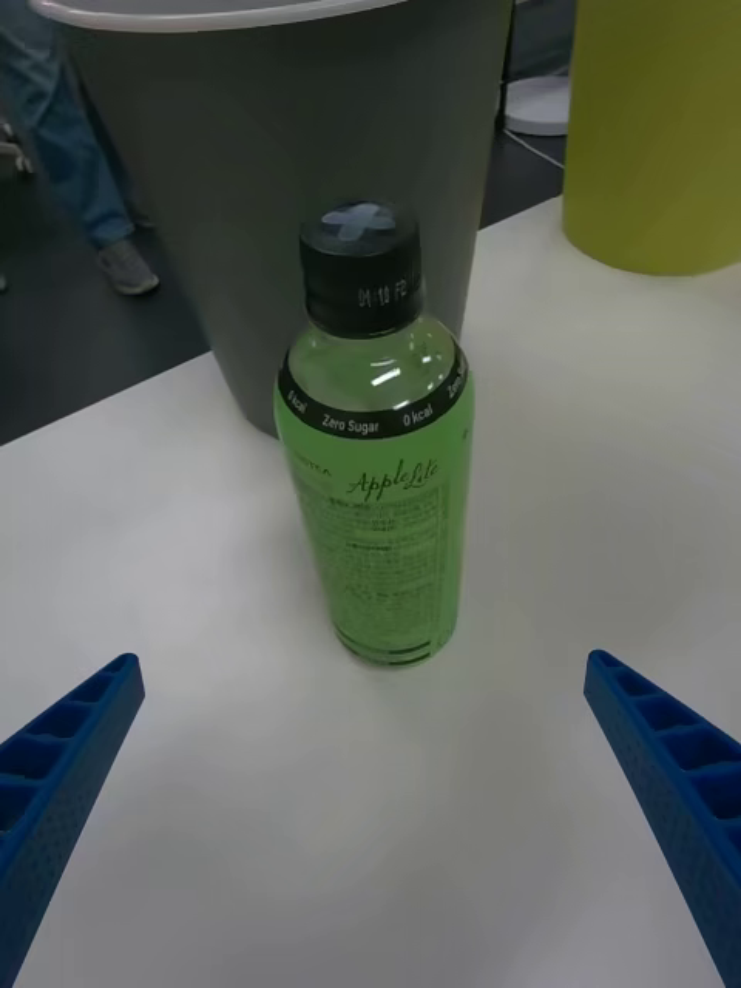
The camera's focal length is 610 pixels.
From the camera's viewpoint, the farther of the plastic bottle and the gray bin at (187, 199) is the gray bin.
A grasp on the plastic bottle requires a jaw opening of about 6 cm.
